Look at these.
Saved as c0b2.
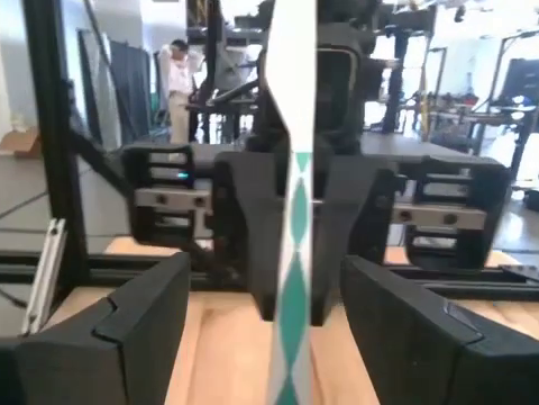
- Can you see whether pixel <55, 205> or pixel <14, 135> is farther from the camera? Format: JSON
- {"value": "pixel <14, 135>"}
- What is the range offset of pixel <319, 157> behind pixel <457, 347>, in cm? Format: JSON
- {"value_cm": 10.9}
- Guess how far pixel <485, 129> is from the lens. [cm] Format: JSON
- {"value_cm": 429.4}
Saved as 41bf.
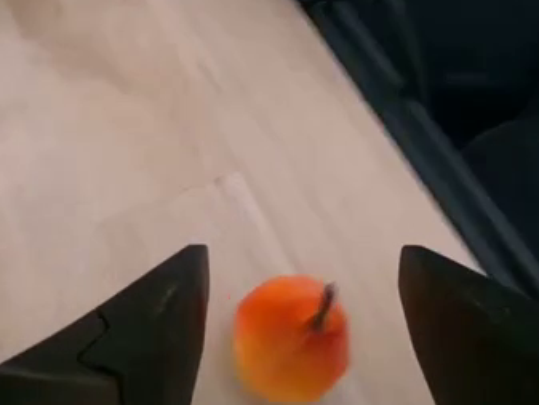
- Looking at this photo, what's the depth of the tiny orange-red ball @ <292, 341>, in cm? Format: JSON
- {"value_cm": 12.1}
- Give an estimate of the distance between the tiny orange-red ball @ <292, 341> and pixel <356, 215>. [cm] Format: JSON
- {"value_cm": 5.7}
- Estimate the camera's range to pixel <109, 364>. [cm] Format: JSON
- {"value_cm": 6.1}
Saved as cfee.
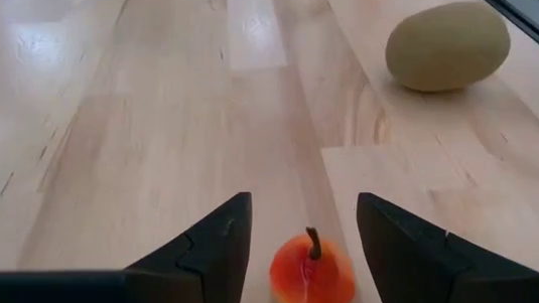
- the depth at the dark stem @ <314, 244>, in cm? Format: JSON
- {"value_cm": 11.7}
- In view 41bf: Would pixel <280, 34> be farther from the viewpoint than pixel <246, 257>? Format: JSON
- {"value": true}
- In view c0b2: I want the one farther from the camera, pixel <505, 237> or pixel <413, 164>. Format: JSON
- {"value": "pixel <505, 237>"}
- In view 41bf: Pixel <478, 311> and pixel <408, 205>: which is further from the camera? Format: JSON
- {"value": "pixel <408, 205>"}
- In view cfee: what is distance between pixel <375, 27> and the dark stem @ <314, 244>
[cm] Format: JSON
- {"value_cm": 21.2}
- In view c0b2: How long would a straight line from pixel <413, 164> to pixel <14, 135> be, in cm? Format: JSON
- {"value_cm": 555.0}
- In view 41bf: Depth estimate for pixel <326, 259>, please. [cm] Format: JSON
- {"value_cm": 15.7}
